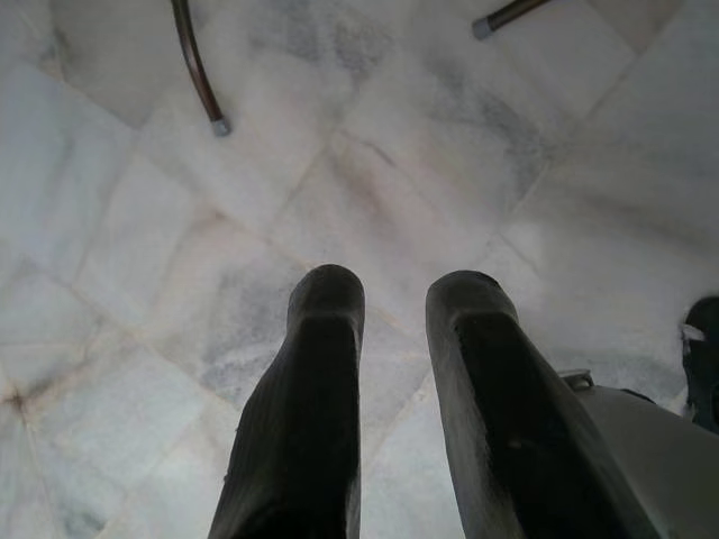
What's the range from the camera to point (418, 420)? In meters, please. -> Approximately 0.642m.
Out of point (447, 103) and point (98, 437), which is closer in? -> Point (447, 103).
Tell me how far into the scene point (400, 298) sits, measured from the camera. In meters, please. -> Approximately 0.646m.
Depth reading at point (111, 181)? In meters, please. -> Approximately 0.717m.
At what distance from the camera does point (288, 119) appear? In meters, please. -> Approximately 0.667m.
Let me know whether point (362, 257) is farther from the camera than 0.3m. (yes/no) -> Yes.
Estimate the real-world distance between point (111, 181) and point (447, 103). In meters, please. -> Approximately 0.529m.
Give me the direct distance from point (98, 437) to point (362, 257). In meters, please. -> Approximately 0.520m.
